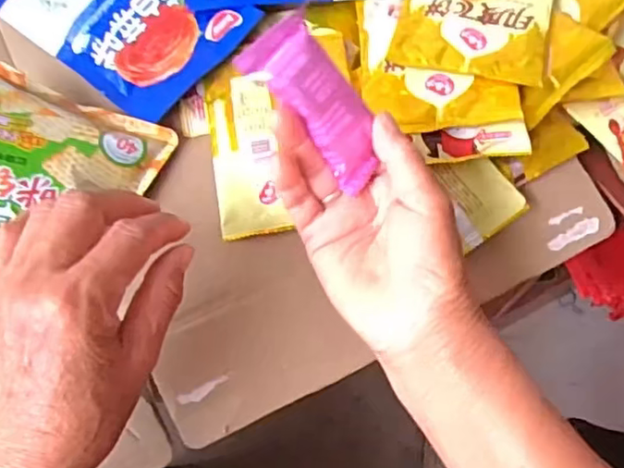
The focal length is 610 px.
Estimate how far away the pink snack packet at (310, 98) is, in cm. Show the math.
Opposite edges: (258, 35), (376, 173)
Physical size: about 9.3 cm
Apparent size = sqrt((376 - 258)^2 + (173 - 35)^2) = 182 px
Distance from the camera = focal length * physical size / apparent size = 610 * 9.3 / 182 = 31.2 cm
